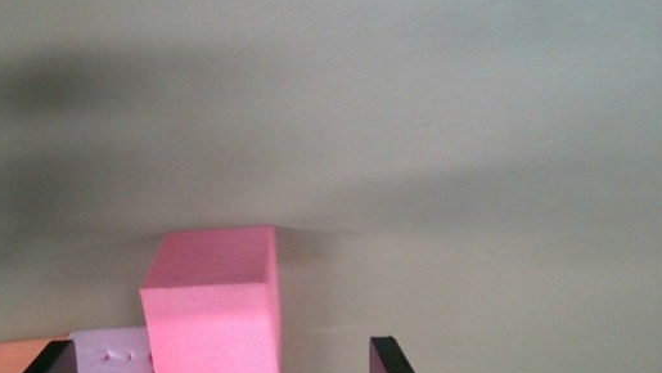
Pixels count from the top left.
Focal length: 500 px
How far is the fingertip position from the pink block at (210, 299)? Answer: Approximately 5.6 cm.
